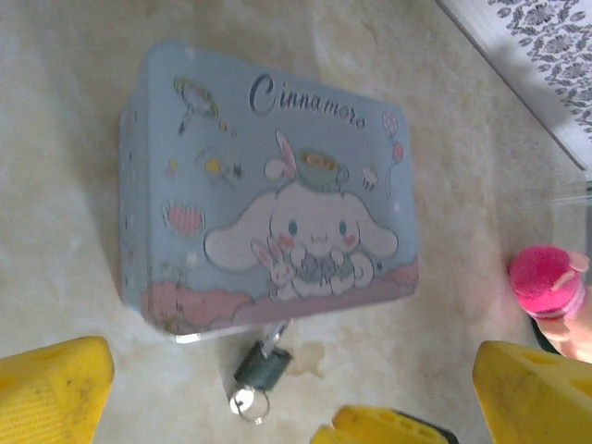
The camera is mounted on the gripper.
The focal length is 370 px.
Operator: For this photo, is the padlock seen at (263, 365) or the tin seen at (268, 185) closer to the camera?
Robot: The tin.
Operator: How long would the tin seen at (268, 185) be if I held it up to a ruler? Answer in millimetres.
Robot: Roughly 182 millimetres.
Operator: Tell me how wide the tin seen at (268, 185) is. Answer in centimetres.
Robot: Roughly 12.8 centimetres.
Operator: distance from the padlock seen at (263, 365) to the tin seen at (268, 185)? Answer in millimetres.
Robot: Roughly 120 millimetres.
